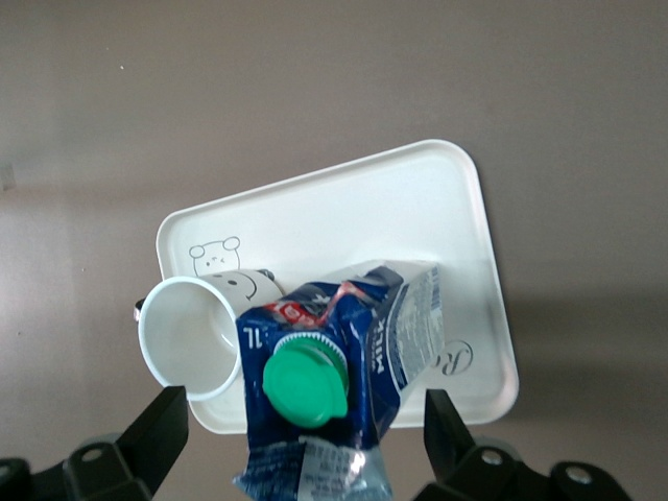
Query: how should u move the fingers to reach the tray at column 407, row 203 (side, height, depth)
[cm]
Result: 6.9 centimeters right, 8.0 centimeters up and 17.1 centimeters forward, gripper frame.
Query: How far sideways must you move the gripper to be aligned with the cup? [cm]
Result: It comes to 11.9 centimeters left.
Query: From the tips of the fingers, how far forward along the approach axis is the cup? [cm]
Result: Estimated 19.3 centimeters.
